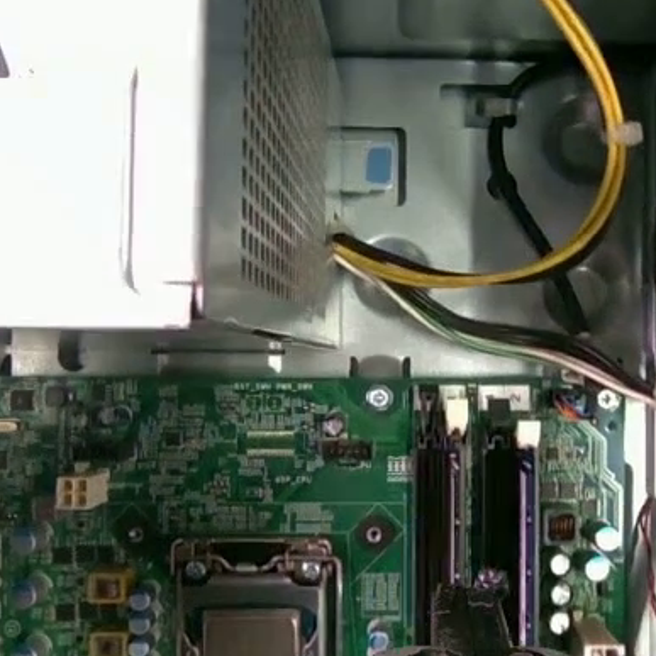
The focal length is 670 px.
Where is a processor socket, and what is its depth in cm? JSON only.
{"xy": [250, 622], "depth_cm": 20.6}
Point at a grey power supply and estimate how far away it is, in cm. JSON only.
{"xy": [39, 124], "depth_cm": 7.2}
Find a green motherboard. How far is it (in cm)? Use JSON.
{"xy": [226, 446], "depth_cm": 21.3}
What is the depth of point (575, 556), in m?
0.210
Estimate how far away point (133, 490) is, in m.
0.211
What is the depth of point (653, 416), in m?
0.222
